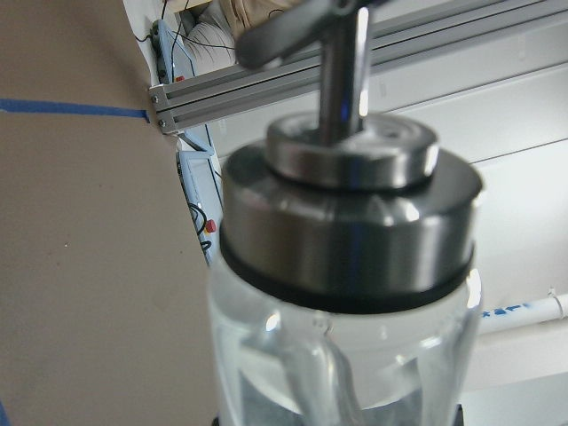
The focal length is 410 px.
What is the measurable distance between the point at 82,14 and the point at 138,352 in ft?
1.170

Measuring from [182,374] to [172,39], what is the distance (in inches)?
32.60

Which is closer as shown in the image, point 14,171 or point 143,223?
point 14,171

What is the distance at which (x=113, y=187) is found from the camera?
41.3 cm

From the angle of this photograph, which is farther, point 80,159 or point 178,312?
point 178,312

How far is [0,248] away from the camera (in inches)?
10.18

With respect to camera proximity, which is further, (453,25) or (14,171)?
(453,25)

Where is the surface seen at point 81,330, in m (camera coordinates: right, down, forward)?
(-0.156, 0.091, 0.313)

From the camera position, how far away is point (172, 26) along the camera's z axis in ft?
3.683

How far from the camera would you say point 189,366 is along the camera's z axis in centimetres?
48.5

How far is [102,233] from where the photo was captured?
0.375 metres

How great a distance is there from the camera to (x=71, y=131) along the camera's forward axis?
0.366m

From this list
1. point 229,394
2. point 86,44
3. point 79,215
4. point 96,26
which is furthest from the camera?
point 96,26

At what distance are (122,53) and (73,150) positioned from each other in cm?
21.0

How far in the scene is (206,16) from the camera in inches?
58.95

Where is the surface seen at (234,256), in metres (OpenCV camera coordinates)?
(-0.040, 0.035, 0.327)

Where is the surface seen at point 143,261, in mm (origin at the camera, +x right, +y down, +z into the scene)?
(-151, 53, 438)

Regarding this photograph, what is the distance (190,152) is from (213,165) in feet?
0.584

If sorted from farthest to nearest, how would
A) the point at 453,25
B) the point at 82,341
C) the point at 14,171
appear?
the point at 453,25, the point at 82,341, the point at 14,171

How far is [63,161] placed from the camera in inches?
13.52

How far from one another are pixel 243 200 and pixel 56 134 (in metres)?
0.170

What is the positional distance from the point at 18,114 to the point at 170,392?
0.298 m

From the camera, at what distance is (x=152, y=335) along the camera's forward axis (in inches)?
16.39
